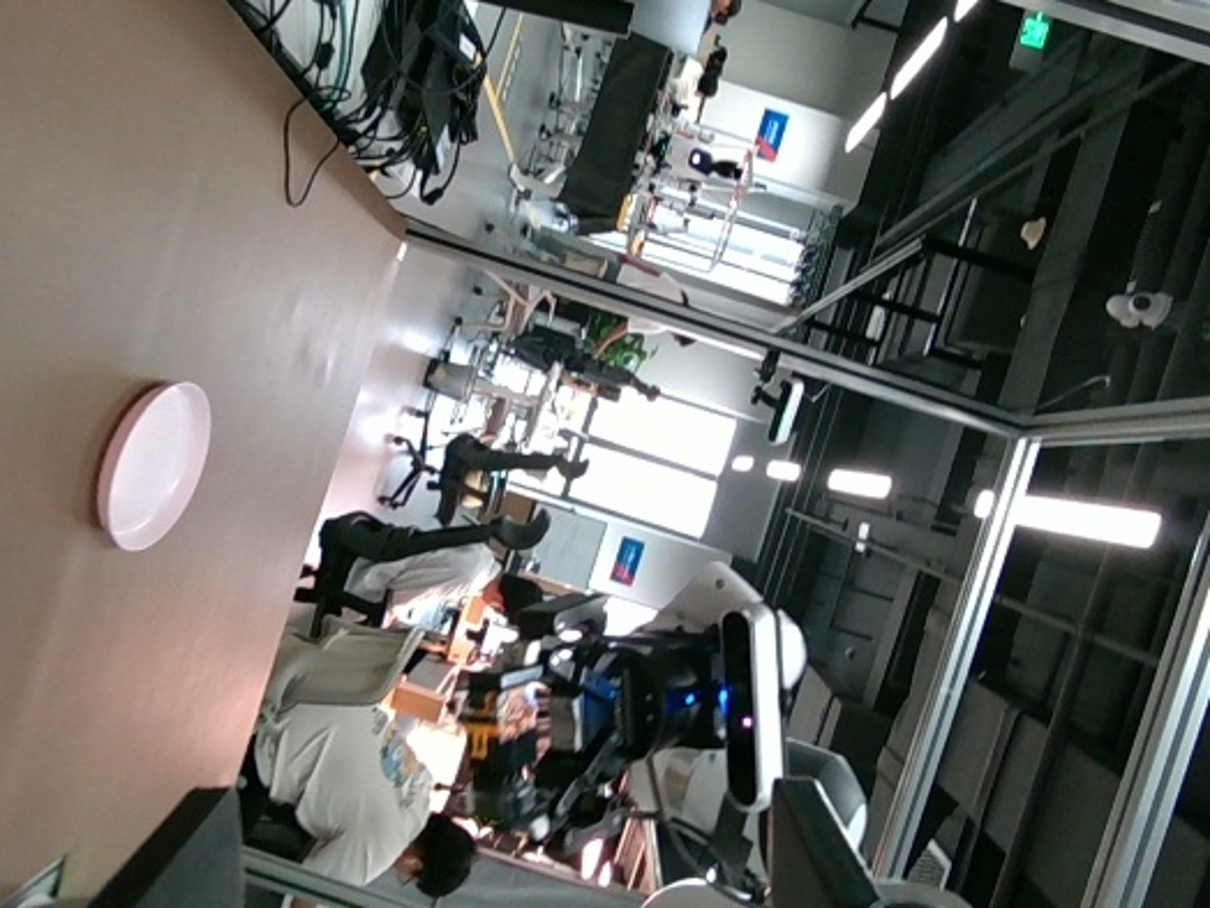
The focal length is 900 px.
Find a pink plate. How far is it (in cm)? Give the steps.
Location: (153, 463)
Endpoints: (124, 549), (179, 384)
Size in the image = √((179 - 124)² + (549 - 384)²) = 174 px
True size ≈ 17.6 cm
Depth = focal length × true size / size in the image = 900 × 17.6 / 174 = 91.0 cm
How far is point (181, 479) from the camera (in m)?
0.992
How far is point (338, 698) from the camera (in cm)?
240.6
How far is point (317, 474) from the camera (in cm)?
152.5
